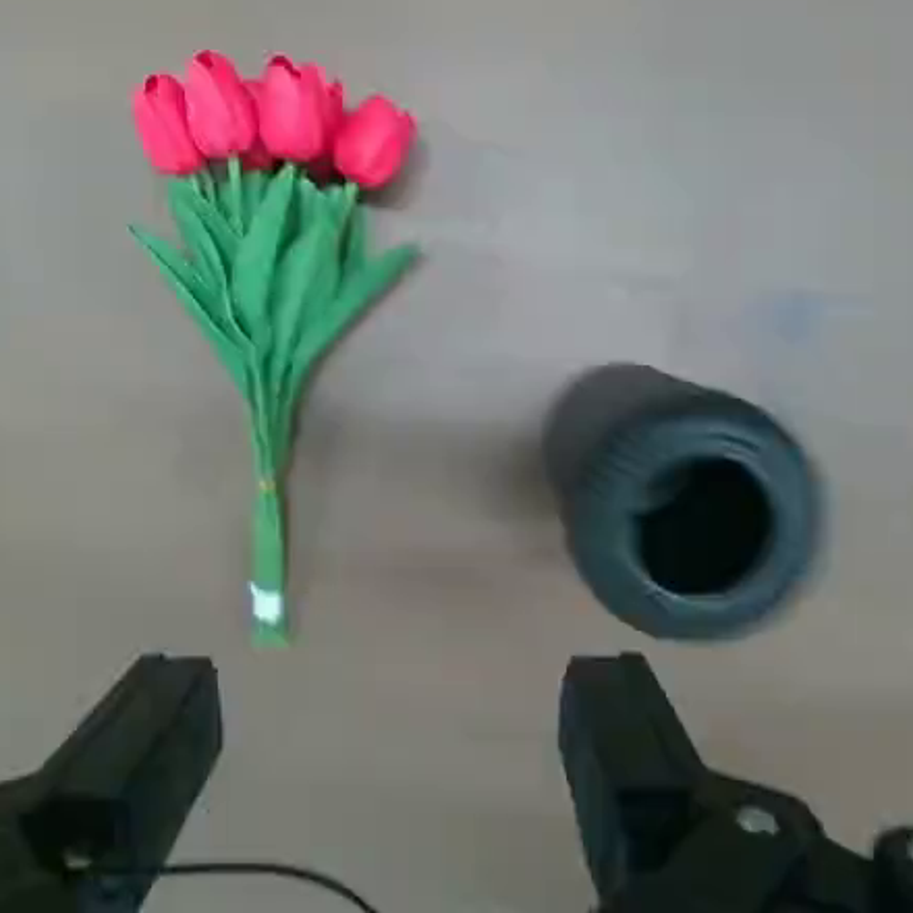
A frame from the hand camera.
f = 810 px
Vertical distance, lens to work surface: 48.2 centimeters
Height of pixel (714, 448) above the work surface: 19.6 centimeters
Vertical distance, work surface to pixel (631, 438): 19.4 centimeters
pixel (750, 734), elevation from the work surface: 0.0 centimeters
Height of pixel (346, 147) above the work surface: 6.5 centimeters
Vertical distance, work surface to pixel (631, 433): 19.3 centimeters
